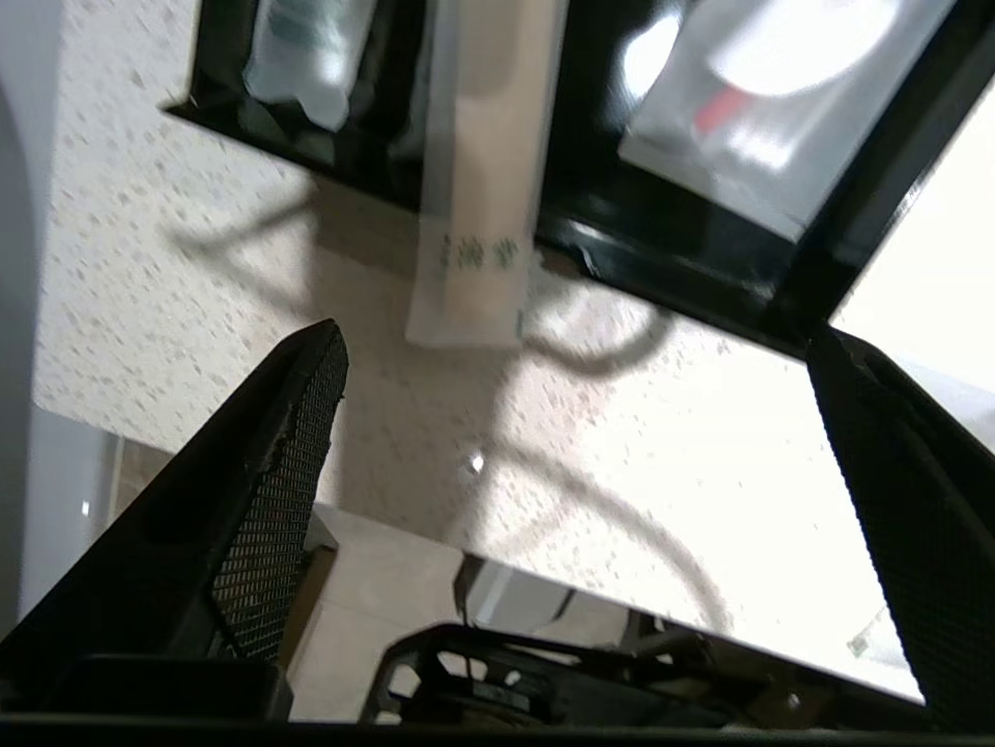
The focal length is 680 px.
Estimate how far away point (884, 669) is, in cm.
33.4
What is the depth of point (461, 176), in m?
0.198
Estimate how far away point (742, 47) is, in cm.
20.7
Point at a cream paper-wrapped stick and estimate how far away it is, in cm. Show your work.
Pixel: (483, 138)
Opposite edges: (426, 166), (541, 177)
Size in the image = sqrt((541 - 426)**2 + (177 - 166)**2) = 116 px
Real size ~ 3.5 cm
Depth = focal length * real size / size in the image = 680 * 3.5 / 116 = 20.5 cm
